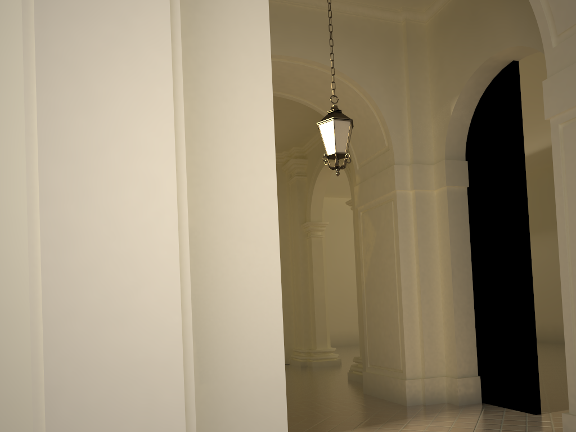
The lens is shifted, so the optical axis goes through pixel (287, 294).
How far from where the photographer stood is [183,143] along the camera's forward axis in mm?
2235

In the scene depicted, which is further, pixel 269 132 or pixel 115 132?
pixel 269 132

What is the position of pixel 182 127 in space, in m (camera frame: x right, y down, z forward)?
(-0.48, -0.76, 2.24)

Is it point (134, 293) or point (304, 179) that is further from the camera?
point (304, 179)

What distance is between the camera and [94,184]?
2068mm

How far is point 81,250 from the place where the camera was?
2040 mm

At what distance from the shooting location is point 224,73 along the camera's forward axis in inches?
106

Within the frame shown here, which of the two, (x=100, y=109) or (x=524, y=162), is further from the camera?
(x=524, y=162)

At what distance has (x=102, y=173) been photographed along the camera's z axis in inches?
81.9

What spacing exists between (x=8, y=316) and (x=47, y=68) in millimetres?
2110

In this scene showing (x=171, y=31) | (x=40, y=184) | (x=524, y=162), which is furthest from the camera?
(x=524, y=162)

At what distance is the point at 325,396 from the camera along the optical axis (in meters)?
9.28

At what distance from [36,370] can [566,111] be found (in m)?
5.46

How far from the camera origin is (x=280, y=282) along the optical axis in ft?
8.97

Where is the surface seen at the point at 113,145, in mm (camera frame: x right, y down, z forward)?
(-744, -636, 2099)

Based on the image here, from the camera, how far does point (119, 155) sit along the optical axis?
2107 mm

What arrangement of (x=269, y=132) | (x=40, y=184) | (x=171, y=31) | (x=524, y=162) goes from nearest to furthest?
(x=40, y=184)
(x=171, y=31)
(x=269, y=132)
(x=524, y=162)

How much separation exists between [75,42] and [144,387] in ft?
4.87

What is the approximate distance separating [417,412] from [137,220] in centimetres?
642

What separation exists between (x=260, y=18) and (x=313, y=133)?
450 inches

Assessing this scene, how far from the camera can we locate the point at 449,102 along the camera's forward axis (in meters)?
7.95

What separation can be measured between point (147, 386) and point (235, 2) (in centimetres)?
213

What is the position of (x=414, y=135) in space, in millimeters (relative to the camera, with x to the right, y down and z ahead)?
(2133, -2670, 8284)
